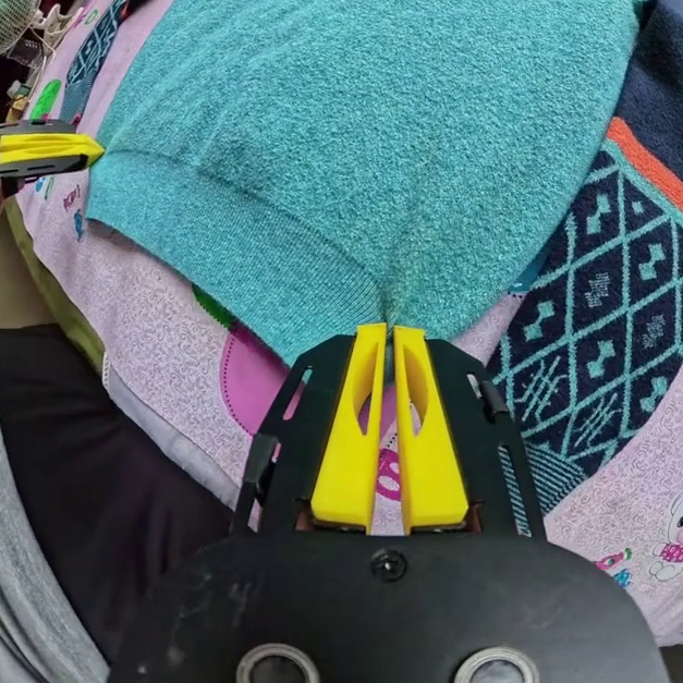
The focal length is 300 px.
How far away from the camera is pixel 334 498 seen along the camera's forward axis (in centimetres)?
6.5

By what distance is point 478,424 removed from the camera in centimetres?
7.6

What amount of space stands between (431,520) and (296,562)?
30 millimetres

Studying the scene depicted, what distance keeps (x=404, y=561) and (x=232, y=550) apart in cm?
3.2

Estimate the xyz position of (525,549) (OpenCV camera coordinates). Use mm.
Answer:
(32, 40, 42)

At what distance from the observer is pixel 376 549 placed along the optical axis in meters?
0.05

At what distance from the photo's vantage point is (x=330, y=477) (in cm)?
6.9

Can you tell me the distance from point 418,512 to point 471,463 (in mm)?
18

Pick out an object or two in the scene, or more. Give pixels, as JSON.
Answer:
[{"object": "sweater", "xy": [378, 66]}]

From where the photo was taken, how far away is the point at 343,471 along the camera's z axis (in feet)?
0.23

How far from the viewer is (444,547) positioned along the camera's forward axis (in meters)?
0.05

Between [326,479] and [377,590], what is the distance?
30 millimetres

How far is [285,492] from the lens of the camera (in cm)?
6.6

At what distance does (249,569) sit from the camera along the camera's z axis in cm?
4.6

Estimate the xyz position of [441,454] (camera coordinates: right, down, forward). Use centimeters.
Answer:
(2.4, 2.8, 7.0)
